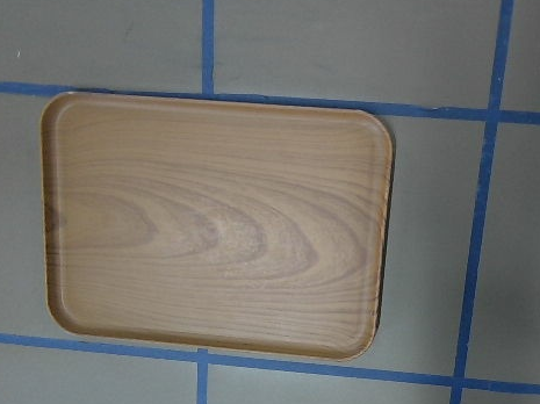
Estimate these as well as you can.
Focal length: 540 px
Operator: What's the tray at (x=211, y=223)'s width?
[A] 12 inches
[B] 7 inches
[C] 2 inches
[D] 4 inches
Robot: A
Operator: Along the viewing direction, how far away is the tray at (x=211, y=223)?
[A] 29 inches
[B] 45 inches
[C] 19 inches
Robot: C
